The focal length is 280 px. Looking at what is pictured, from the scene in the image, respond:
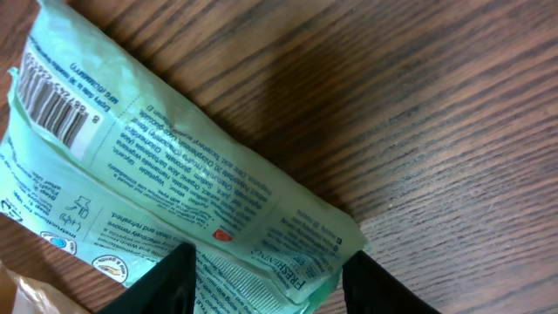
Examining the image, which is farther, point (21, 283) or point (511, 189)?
point (21, 283)

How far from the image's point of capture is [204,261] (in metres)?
0.096

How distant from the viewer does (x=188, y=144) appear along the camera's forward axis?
0.248 feet

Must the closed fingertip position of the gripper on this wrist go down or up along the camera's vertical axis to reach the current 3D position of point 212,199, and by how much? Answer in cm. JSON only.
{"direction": "up", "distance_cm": 2.2}

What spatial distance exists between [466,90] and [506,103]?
0.041 ft

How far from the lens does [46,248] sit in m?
0.132

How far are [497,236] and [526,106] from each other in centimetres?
4.6

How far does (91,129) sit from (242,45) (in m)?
0.049

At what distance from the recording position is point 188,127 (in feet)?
0.255

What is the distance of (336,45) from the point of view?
8.3cm

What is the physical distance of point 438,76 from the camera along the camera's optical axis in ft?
0.270

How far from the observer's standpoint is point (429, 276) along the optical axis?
0.356 feet

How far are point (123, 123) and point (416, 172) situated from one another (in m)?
0.090

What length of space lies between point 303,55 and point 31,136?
82mm

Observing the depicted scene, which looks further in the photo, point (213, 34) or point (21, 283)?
point (21, 283)

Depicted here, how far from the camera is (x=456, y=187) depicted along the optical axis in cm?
9.4

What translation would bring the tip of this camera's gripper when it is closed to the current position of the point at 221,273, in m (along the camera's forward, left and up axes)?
(0.001, 0.019, -0.005)

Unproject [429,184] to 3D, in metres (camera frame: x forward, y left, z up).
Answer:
(0.095, -0.052, -0.010)

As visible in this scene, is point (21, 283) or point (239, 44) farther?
point (21, 283)

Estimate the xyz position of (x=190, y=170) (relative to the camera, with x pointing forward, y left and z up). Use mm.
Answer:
(76, 23, -4)

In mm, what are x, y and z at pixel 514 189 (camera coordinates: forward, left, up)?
(91, -78, -11)

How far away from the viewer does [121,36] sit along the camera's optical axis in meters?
0.090

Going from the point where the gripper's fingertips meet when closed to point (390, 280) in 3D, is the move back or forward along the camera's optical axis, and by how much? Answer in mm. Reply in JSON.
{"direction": "back", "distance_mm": 27}

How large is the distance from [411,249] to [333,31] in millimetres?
82

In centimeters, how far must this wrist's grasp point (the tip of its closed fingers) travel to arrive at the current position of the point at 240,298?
1.8
